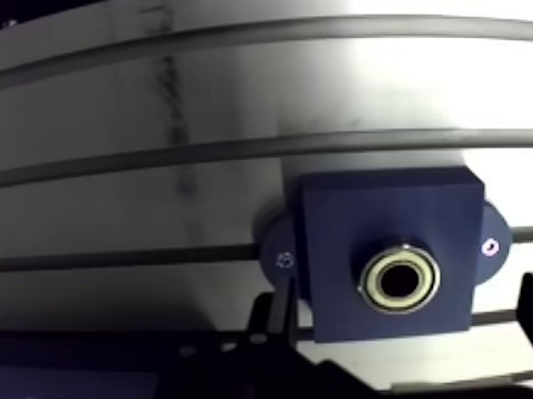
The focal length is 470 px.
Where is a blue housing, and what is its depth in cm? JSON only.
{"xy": [350, 220], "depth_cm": 18.8}
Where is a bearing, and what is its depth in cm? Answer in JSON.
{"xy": [399, 277], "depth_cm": 19.6}
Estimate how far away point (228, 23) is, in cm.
17.5
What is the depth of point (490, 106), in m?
0.19
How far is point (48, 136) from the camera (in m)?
0.19
